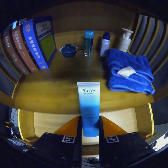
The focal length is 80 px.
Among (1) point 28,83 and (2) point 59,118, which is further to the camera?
(2) point 59,118

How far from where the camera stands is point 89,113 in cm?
11.6

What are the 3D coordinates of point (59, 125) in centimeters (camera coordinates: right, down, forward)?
(-10.5, 19.2, 26.2)

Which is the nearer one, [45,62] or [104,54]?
[45,62]

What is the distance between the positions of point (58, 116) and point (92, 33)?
1.284 feet

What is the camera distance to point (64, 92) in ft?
0.729

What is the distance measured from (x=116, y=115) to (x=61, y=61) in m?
0.352

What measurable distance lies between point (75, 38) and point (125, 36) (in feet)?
0.750

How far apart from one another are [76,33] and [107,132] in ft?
1.323

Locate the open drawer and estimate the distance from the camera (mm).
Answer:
[57,121], 271 mm

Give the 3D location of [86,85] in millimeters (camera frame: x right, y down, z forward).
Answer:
(4, 2, 109)

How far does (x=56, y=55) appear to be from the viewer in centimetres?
34.1

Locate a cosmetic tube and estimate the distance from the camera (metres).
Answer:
(89, 105), 0.114 metres

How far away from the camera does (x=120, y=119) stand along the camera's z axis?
0.263 meters

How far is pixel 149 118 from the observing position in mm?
179

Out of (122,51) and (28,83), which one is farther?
(122,51)

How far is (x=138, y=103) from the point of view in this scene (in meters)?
0.192

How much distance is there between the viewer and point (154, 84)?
7.79 inches

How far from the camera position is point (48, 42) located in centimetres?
23.9
